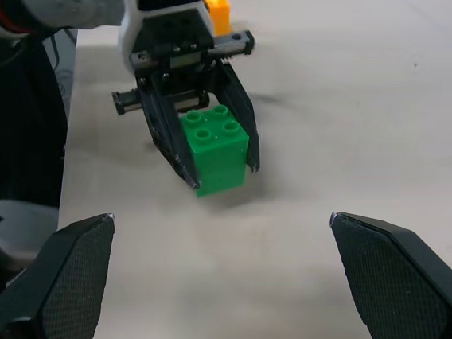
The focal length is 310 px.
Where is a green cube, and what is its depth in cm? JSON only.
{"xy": [217, 139], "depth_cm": 17.6}
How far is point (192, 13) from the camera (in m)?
0.184
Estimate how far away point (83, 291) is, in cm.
7.3
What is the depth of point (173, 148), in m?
0.177
